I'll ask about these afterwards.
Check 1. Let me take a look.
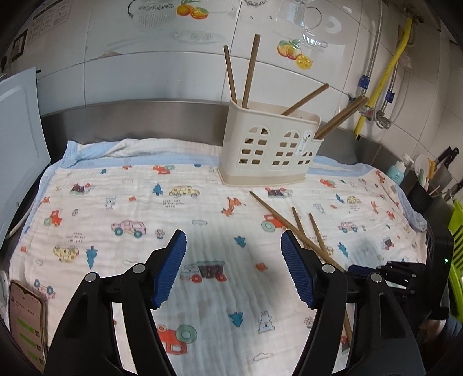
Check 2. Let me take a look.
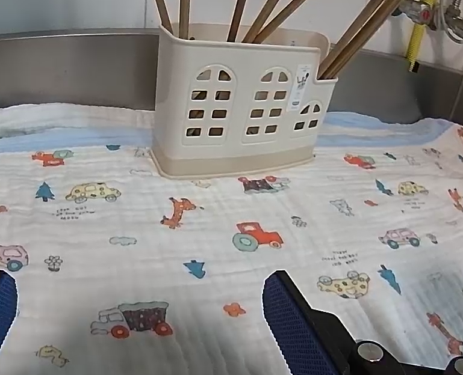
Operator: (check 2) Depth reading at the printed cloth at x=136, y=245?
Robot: 288 mm
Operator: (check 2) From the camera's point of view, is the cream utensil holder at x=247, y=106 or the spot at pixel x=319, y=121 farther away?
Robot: The spot at pixel x=319, y=121
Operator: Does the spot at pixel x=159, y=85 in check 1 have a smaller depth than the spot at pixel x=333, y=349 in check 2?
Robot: No
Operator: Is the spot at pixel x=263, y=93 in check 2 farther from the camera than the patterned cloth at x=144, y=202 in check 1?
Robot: Yes
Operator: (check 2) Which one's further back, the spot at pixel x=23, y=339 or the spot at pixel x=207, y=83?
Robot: The spot at pixel x=207, y=83
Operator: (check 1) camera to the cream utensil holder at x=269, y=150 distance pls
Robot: 290 mm
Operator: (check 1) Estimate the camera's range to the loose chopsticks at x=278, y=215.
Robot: 279 mm
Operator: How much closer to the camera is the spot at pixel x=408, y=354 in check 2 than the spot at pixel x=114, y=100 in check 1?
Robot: 47 mm
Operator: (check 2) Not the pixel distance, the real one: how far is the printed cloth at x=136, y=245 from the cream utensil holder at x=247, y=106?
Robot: 165 mm
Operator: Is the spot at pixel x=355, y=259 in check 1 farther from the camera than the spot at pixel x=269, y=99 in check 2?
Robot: No
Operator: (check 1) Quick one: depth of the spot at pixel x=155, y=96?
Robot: 322 mm
